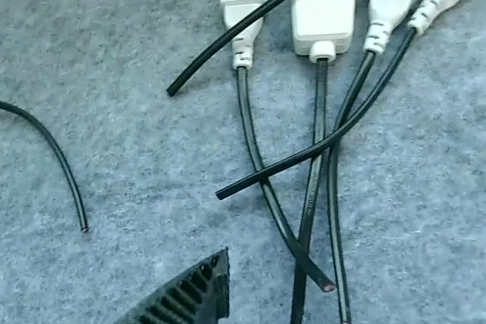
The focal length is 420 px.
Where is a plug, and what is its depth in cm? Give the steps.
Pixel: (324, 5)
Opposite edges: (292, 21), (354, 21)
Span in the image = 354 − 292 = 62 px
True span ≈ 2.9 cm
Depth = focal length × true span ÷ span in the image = 420 × 2.9 ÷ 62 = 19.6 cm
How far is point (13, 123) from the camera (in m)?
0.230
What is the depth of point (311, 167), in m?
0.189
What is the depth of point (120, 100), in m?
0.224
